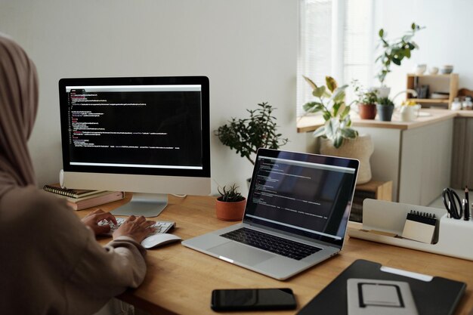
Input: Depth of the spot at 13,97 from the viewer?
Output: 158 centimeters.
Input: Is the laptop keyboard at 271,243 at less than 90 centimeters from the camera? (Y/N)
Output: N.
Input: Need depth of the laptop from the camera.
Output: 207 centimeters.
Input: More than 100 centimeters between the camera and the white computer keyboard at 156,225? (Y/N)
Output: Y.
